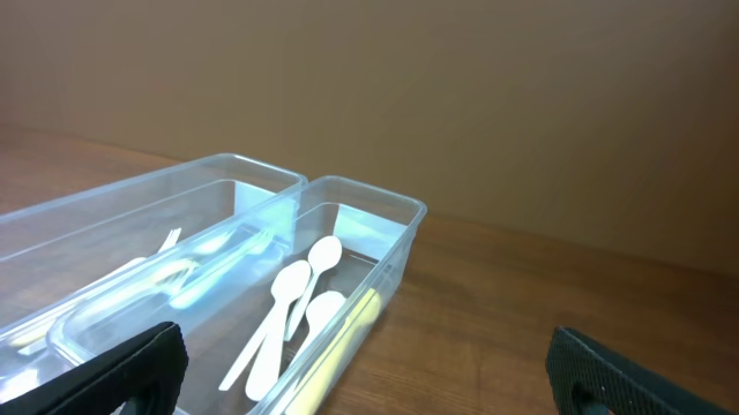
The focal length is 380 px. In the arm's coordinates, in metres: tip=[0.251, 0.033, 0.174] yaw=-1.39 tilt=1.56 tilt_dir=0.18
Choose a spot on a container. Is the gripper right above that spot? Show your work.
Container: at (203, 292)
Where the gripper would land: below the image
Error right in the image ≈ -0.128 m
Error up in the image ≈ 0.208 m
Image right, in the arm's axes = (cos(yaw), sin(yaw)) = (cos(-1.39), sin(-1.39)) = (0.180, -0.984)
Image up, in the arm's axes = (-sin(yaw), cos(yaw)) = (0.984, 0.180)
Move = error right × image right + error up × image up = -0.128 × (0.180, -0.984) + 0.208 × (0.984, 0.180) = (0.182, 0.163) m
Target = tip + move = (0.251, 0.033) + (0.182, 0.163) = (0.433, 0.196) m
Length of the move = √(0.182² + 0.163²) = 0.244 m
Lined up (within 0.02 m)? 0.244 ≥ 0.02, so no
